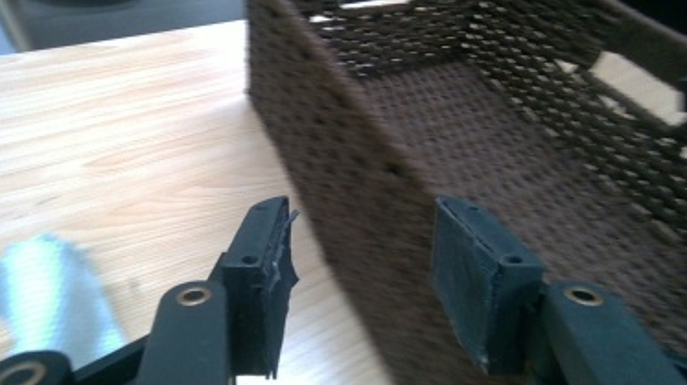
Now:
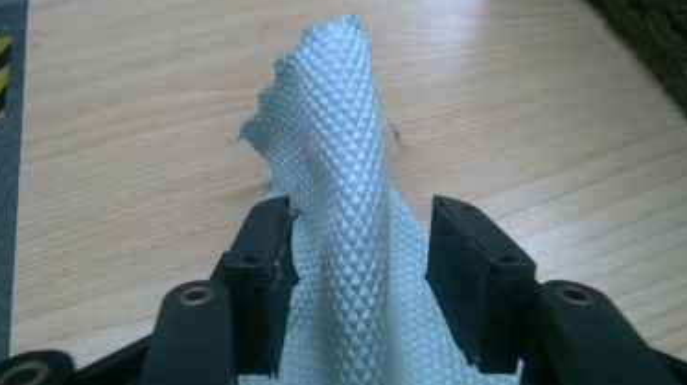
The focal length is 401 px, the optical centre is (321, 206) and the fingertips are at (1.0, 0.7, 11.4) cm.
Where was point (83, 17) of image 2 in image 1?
out of view
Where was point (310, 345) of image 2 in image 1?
out of view
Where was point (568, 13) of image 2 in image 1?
[275, 182]
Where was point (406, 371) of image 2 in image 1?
out of view
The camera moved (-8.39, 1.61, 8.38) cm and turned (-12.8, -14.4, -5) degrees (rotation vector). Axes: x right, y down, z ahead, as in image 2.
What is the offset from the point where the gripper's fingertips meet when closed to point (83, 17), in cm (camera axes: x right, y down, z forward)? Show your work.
Match in image 1: out of view, so can't triangulate
Depth by eye: about 23.2 cm
Right of the camera: about -13.9 cm
Down from the camera: about -11.1 cm
From the fingertips = (right, down, depth) - fingertips = (-13.9, -11.1, 23.2) - (1.0, 0.7, 11.4) = (-14.9, -11.8, 11.8) cm
Between the fingers? no
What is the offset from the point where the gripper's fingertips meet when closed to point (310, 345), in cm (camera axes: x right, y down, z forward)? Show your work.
Match in image 1: out of view, so can't triangulate
Depth by eye: about 13.4 cm
Right of the camera = (x - centre x) * depth / focal length = (310 - 321) * 13.4 / 401 = -0.4 cm
Down from the camera = (y - centre y) * depth / focal length = (345 - 206) * 13.4 / 401 = 4.6 cm
From the fingertips = (right, down, depth) - fingertips = (-0.4, 4.6, 13.4) - (1.0, 0.7, 11.4) = (-1.4, 3.9, 2.0) cm
Between the fingers? no
